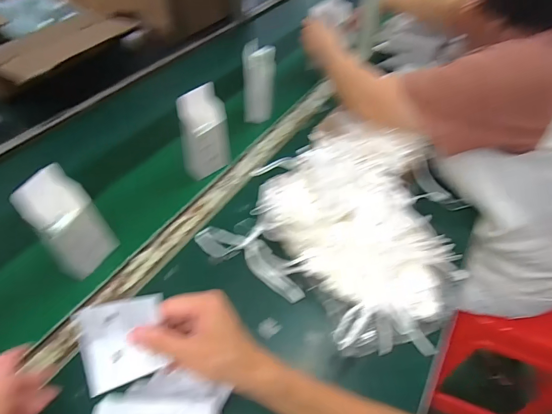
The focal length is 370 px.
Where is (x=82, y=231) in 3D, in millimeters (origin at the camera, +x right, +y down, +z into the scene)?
(-272, 35, 515)

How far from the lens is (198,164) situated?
2.195 feet

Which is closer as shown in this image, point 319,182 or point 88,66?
point 319,182

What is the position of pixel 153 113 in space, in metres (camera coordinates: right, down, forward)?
(-0.321, -0.246, 0.966)

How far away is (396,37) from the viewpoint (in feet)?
3.07

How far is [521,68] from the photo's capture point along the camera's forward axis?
49.7 centimetres

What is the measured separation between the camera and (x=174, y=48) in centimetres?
104.8

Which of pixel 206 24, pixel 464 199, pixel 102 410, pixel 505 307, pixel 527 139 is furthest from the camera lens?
pixel 206 24

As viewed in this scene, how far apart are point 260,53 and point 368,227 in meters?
0.43

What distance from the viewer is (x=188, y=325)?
1.282 feet

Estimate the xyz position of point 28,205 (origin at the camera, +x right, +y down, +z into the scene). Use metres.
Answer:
(-0.311, -0.001, 0.461)

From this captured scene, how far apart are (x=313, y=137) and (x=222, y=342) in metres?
0.45

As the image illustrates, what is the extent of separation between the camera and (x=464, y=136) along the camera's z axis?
573mm

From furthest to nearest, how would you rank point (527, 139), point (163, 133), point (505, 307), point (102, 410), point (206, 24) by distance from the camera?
point (206, 24) > point (163, 133) > point (505, 307) > point (527, 139) > point (102, 410)

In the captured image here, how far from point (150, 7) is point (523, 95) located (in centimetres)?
89.6

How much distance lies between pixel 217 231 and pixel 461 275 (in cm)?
37.1

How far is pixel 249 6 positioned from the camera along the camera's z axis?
1.17 metres

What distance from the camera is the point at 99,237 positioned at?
545 mm

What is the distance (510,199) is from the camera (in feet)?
1.88

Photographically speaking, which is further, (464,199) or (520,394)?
(520,394)

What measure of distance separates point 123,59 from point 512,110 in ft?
3.07

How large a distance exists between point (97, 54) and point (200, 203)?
59.9cm

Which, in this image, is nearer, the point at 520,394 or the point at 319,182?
the point at 319,182
